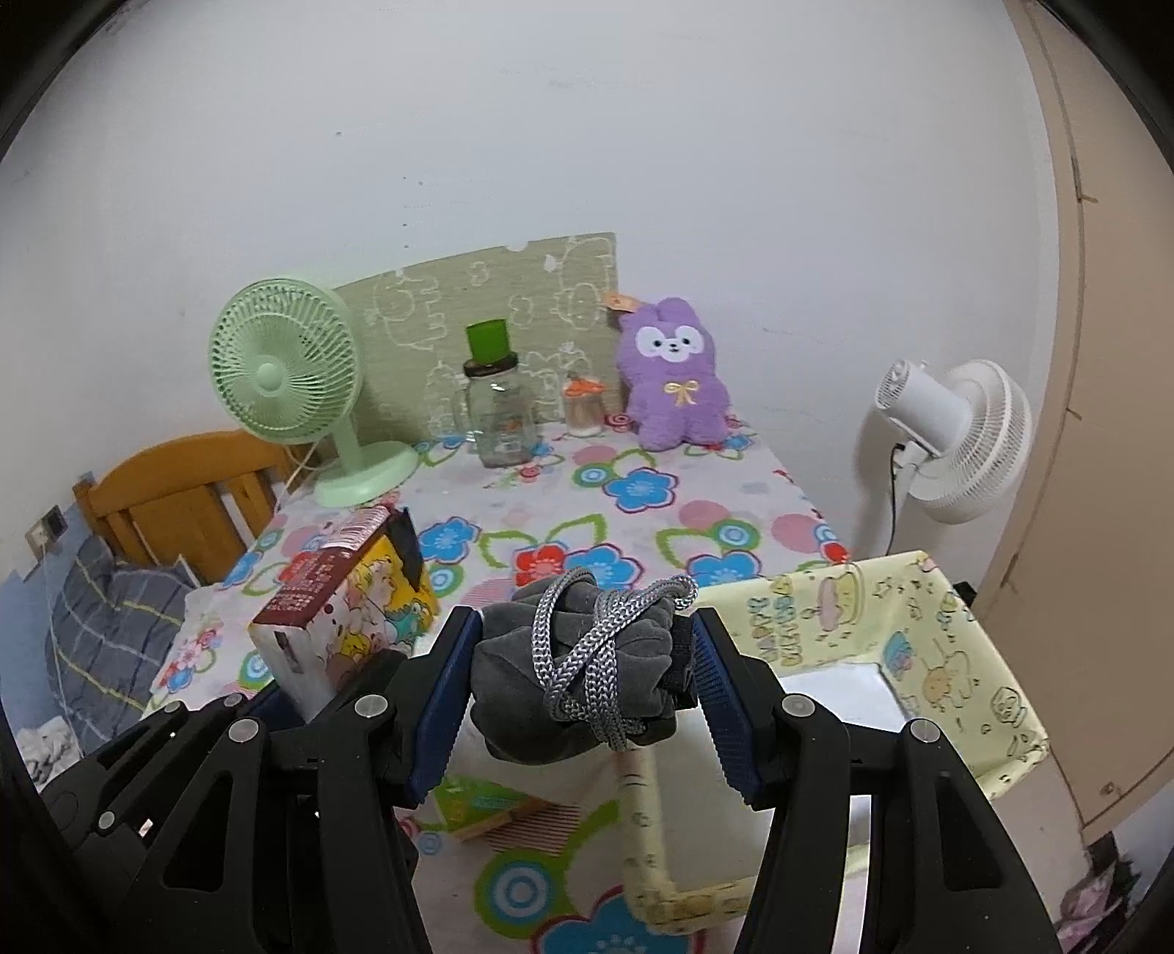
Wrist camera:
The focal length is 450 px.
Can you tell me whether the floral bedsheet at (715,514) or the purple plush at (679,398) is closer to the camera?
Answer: the floral bedsheet
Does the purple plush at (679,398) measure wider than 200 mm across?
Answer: nope
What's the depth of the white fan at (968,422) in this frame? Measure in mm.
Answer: 505 mm
